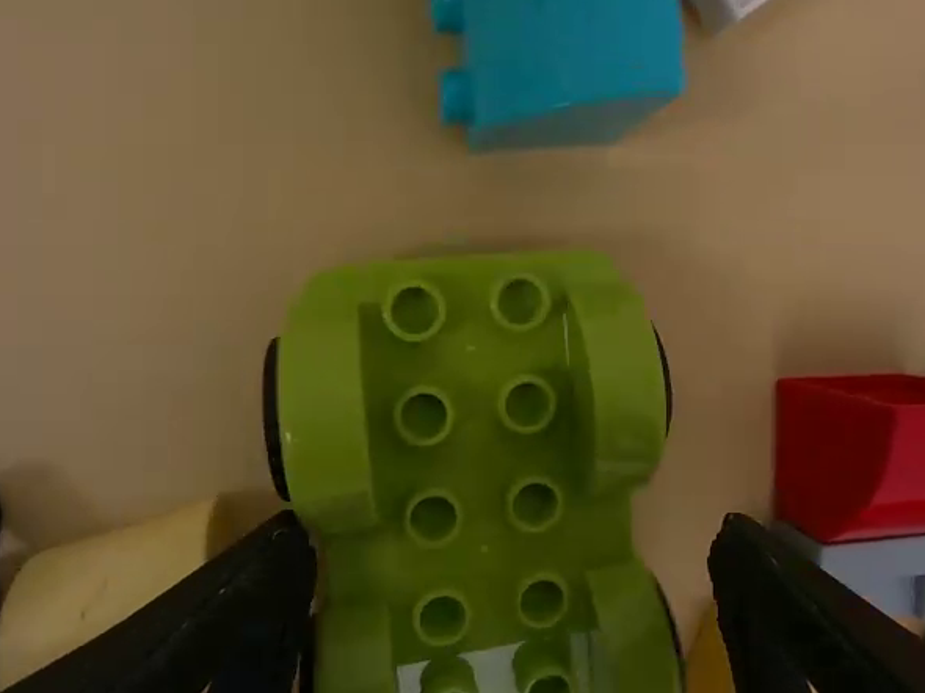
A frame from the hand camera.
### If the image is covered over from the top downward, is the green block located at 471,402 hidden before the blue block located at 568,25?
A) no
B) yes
A)

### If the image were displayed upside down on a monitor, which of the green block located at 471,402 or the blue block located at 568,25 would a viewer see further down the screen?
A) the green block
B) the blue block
B)

